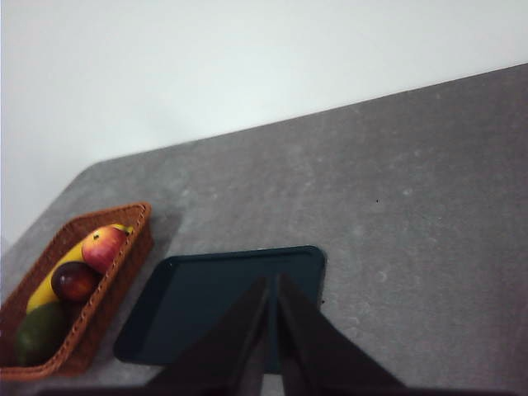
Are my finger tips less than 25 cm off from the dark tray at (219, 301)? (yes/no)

no

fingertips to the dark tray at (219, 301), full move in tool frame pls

left by 6.7 cm, down by 22.8 cm and forward by 29.5 cm

